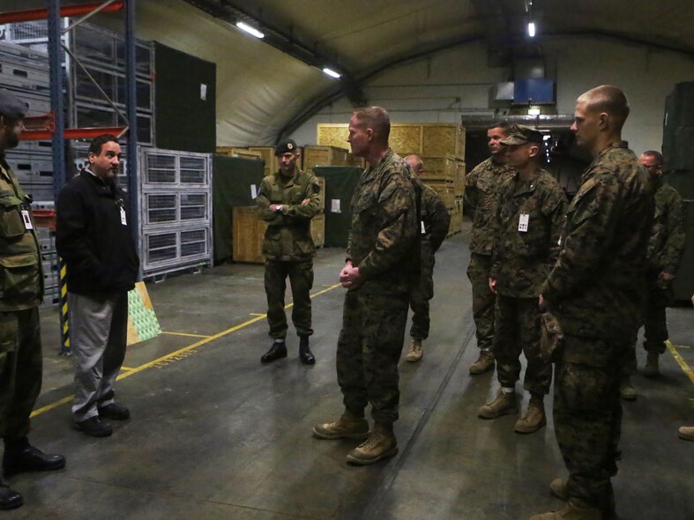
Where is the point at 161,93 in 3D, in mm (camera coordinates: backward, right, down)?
(-10460, -3021, -2707)

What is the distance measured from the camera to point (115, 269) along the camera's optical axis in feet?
12.8

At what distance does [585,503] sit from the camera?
288 centimetres

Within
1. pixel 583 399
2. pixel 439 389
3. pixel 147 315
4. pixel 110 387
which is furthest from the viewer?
pixel 147 315

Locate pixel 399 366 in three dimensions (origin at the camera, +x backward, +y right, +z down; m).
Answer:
(-5.69, 0.48, 0.96)

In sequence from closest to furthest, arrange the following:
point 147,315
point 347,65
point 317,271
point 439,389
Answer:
1. point 439,389
2. point 147,315
3. point 317,271
4. point 347,65

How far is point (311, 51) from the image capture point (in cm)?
1886

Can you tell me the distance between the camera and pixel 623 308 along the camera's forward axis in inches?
110

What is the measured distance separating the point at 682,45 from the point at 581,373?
822 inches

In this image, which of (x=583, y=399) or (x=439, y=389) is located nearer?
(x=583, y=399)

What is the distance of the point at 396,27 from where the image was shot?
1978cm

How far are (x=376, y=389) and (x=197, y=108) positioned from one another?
354 inches

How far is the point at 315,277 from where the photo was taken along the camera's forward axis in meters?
11.0

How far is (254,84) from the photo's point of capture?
19659 mm

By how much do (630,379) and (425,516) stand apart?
3100 mm

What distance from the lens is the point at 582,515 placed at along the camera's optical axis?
286 centimetres

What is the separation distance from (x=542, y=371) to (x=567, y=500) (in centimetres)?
125

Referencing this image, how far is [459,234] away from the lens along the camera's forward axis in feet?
65.6

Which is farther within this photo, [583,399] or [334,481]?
[334,481]

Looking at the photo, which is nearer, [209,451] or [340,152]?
[209,451]

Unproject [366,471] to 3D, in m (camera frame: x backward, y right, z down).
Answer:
(-3.51, 0.11, 1.19)

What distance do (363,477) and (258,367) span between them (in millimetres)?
2277

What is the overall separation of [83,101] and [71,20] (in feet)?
3.76
